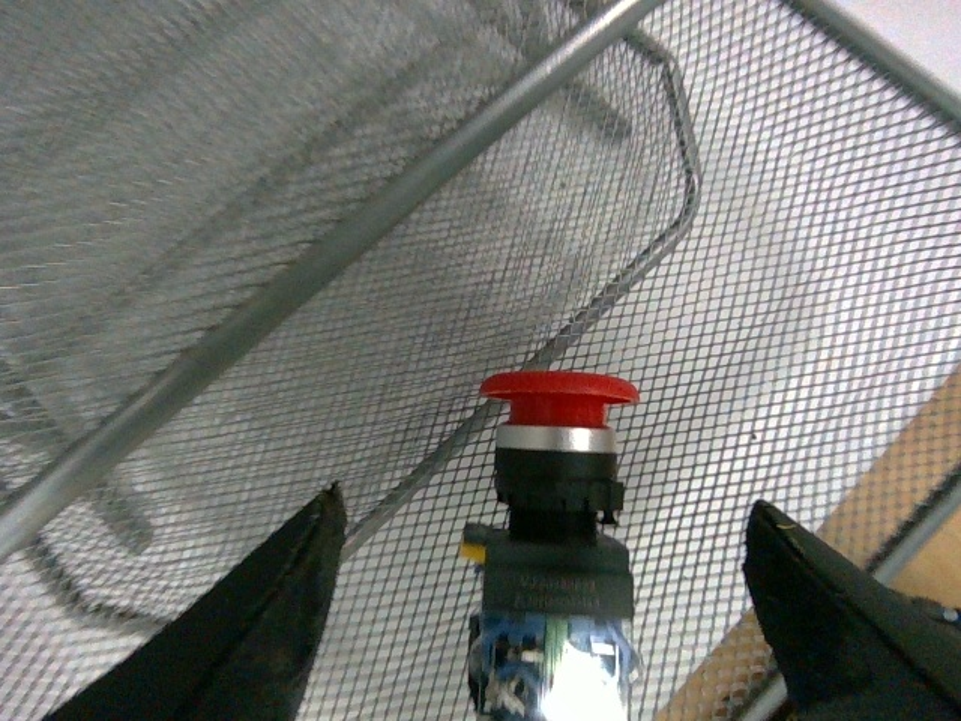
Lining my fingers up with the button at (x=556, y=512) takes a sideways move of 7 millimeters to the right.
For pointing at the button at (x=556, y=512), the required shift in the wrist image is down.
